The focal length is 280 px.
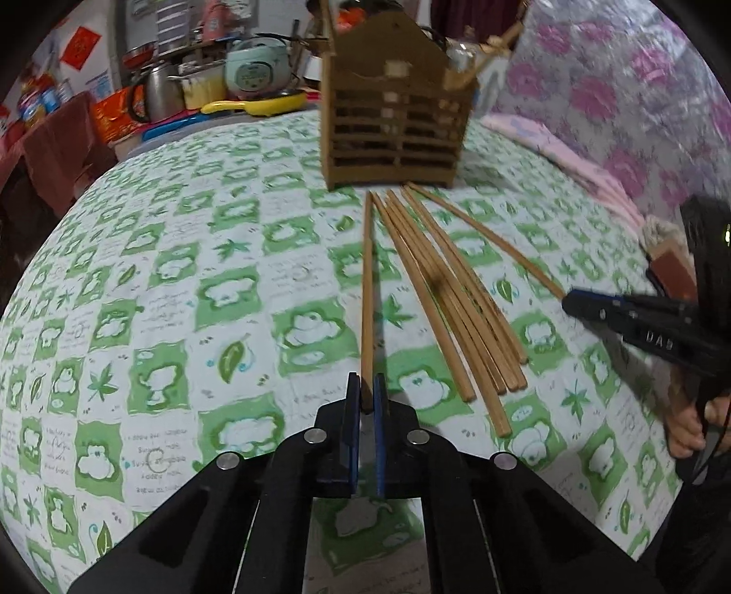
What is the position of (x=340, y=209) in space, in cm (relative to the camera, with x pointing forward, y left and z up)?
(23.2, 2.3, 8.8)

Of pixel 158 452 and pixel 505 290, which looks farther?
pixel 505 290

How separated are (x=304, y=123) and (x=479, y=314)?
0.455 m

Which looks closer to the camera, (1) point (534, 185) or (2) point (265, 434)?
(2) point (265, 434)

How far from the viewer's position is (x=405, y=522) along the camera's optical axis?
0.095m

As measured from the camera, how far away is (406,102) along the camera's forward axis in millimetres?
201

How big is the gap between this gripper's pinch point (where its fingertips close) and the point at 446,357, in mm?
48

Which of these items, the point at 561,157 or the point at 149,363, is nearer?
the point at 149,363

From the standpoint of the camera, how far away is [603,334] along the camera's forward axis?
0.563ft

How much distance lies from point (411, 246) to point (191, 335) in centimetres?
16.2

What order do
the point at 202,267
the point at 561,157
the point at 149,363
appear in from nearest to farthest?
the point at 149,363 < the point at 202,267 < the point at 561,157

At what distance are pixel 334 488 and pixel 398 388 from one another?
0.081 metres

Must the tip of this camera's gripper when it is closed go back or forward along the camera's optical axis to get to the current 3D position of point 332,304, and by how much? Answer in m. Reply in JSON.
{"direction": "forward", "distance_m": 0.036}

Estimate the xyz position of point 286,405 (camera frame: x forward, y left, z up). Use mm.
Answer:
(125, 38, -45)

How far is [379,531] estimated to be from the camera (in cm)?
9.1

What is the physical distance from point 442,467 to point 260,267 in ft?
0.542

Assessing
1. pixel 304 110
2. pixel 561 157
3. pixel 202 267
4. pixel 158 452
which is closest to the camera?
pixel 158 452

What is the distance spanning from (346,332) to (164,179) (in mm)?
340

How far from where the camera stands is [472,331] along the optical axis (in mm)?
158

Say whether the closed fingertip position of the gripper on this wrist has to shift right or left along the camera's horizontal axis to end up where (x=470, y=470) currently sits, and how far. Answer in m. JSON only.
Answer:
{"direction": "right", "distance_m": 0.029}

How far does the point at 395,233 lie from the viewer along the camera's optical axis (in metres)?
0.210

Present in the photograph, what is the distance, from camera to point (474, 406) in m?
0.133

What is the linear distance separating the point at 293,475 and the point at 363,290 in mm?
128

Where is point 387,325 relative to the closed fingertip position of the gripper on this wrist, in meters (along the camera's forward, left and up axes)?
(0.030, -0.012, 0.027)

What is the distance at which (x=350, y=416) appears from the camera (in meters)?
0.085

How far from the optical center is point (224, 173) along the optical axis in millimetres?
275

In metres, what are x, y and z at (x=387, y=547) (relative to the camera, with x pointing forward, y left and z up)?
(0.087, -0.008, -0.098)
